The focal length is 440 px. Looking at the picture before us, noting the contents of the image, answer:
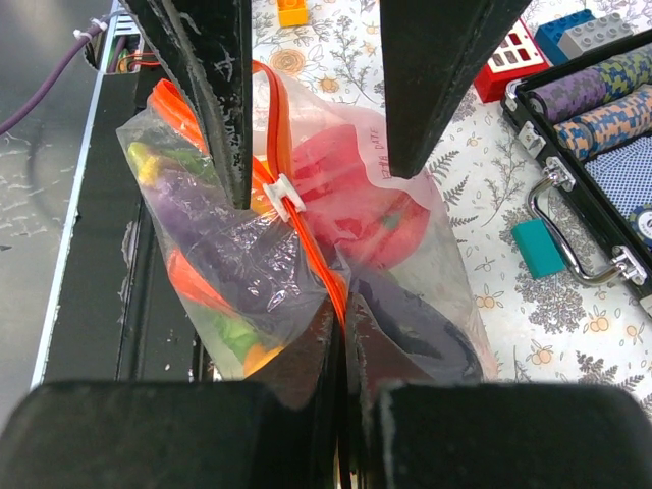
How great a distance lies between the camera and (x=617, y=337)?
0.353 metres

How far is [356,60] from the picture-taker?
0.481 meters

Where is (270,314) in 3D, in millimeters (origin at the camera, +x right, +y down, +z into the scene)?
(-20, 26, 162)

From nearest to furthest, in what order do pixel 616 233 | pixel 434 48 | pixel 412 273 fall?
pixel 434 48, pixel 412 273, pixel 616 233

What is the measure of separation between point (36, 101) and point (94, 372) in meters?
0.281

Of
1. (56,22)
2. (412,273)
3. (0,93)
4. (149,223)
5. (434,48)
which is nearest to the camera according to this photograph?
(434,48)

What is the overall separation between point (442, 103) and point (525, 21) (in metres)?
0.471

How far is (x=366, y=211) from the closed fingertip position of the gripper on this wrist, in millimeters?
46

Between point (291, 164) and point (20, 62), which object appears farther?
point (20, 62)

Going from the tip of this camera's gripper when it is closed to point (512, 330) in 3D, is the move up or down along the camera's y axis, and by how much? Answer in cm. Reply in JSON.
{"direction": "down", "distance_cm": 5.2}

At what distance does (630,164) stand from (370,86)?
261 millimetres

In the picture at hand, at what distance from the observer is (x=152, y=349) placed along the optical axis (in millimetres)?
367

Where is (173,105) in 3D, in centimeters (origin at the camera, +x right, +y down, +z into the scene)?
(-6.6, -6.0, 19.4)

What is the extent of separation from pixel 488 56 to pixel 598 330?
0.327 meters

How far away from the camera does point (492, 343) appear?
1.170ft

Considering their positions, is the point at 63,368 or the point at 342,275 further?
the point at 63,368

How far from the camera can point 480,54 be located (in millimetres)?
113

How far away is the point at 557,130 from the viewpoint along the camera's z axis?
384 millimetres

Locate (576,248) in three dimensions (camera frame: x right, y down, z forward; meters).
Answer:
(0.226, 0.003, 0.386)

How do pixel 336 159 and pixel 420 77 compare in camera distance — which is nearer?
pixel 420 77

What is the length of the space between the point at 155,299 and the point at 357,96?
28.1 cm

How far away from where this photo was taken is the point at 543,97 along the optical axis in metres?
0.395

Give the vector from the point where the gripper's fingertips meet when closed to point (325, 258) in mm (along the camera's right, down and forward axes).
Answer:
(-6, -15, 9)

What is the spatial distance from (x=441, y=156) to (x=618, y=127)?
0.158 m

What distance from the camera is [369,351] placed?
0.092 metres

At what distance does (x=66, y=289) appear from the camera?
0.388m

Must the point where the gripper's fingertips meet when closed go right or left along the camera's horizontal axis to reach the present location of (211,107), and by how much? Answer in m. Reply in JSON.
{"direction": "left", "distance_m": 0.033}
